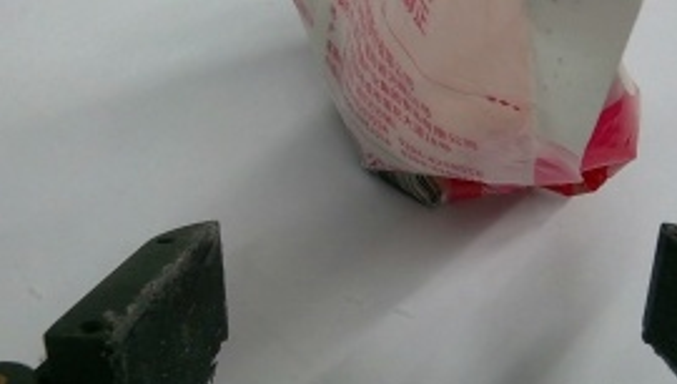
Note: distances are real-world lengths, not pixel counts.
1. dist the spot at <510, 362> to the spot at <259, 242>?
7.6 cm.
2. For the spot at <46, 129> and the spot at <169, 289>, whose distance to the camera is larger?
The spot at <46, 129>.
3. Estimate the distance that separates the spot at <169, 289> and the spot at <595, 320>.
11.6 cm.
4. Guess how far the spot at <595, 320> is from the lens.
14.2 cm.
